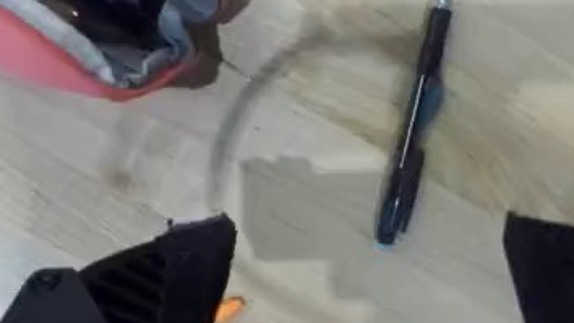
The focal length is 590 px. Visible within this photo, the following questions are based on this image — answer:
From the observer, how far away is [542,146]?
1.017ft

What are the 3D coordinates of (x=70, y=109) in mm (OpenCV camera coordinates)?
(-113, -27, 334)

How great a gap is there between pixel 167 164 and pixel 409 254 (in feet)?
0.466

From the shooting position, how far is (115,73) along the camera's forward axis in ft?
0.806

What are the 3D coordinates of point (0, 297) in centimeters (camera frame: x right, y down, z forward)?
(-16.0, 7.8, 35.6)

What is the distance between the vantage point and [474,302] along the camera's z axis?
328 millimetres

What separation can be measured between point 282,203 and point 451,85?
112 millimetres

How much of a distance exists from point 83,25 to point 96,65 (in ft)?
0.190

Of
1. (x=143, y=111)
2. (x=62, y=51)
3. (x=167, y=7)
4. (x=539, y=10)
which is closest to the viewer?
(x=62, y=51)

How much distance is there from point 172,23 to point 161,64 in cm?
2.1

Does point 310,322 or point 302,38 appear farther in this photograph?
point 310,322

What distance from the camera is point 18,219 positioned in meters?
0.347

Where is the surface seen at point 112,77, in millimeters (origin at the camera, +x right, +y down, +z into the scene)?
(-67, -33, 244)

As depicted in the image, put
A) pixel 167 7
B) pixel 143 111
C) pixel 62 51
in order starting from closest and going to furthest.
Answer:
pixel 62 51
pixel 167 7
pixel 143 111

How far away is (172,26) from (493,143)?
0.570 ft

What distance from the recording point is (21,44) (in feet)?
0.805

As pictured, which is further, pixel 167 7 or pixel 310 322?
pixel 310 322

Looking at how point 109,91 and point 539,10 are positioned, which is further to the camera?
point 539,10

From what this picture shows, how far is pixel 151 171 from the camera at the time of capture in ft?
1.099

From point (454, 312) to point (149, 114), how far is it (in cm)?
20.2

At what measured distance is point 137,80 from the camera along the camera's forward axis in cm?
25.3

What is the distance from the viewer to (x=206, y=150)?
1.082 feet

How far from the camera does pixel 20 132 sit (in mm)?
338
